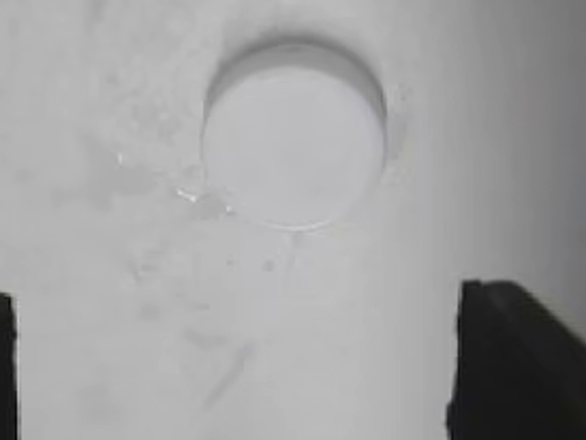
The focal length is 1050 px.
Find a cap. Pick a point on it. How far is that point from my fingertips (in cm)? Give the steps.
Where the fingertips would meet: at (238, 365), depth ≈ 12.1 cm
Cap: at (294, 135), depth ≈ 22.0 cm
Forward = object depth - fingertip depth = 22.0 - 12.1 = 9.9 cm
Right of the fingertips ≈ 1.1 cm
Down from the fingertips ≈ -2.8 cm
Straight-line distance = √(forward² + right² + down²) = √(9.9² + 1.1² + (-2.8)²) = 10.3 cm
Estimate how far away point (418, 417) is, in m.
0.253
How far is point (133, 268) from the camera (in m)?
0.243
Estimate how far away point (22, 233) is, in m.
0.242
